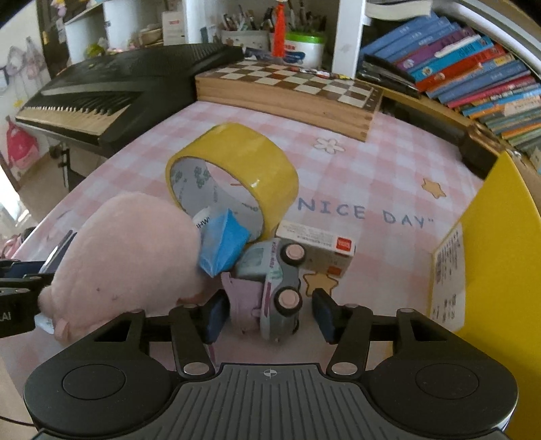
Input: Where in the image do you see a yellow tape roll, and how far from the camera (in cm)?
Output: (237,169), 13.9 centimeters
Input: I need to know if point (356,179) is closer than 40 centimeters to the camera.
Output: yes
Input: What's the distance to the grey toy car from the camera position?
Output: Somewhere near 11.6 centimeters.
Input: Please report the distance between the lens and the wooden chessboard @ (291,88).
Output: The camera is 30.5 centimeters from the wooden chessboard @ (291,88).
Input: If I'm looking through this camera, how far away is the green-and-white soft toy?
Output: No green-and-white soft toy in view, so I can't say.
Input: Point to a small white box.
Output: (321,254)
